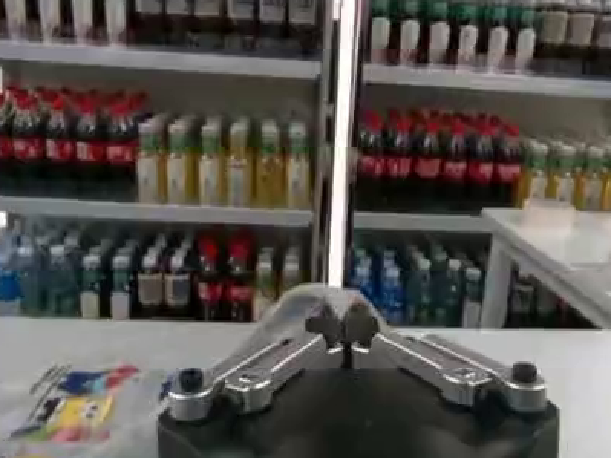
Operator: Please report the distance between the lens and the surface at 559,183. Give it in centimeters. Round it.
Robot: ~127 cm.
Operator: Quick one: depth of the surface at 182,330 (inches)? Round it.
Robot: ~20 in.
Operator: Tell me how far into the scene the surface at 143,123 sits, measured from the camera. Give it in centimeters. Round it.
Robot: ~123 cm.
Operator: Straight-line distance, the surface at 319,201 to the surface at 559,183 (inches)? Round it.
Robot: ~25 in.
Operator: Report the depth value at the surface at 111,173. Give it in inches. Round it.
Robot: ~49 in.
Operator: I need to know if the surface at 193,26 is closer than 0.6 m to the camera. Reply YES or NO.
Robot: NO.
